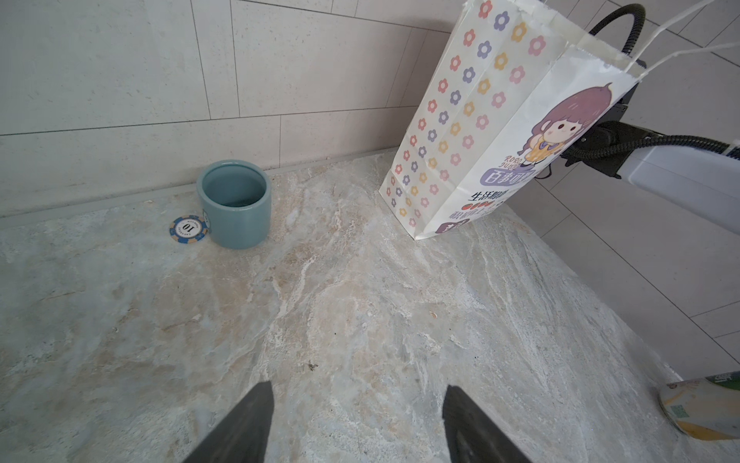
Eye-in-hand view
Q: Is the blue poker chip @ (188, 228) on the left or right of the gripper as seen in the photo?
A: Left, as far as I can tell.
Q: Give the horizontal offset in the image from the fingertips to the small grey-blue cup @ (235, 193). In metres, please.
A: 0.159 m to the left.
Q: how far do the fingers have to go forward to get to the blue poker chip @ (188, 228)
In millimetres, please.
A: Looks like 247 mm.
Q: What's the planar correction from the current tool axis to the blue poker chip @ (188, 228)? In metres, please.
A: Move 0.213 m to the left and 0.043 m down.
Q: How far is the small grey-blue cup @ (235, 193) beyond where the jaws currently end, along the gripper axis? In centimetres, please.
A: 27.9 cm ahead.
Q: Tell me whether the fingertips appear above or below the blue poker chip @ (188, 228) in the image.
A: The fingertips appear below the blue poker chip @ (188, 228) in the image.
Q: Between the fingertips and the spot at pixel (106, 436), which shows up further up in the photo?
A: In the photo, the fingertips appear further up.
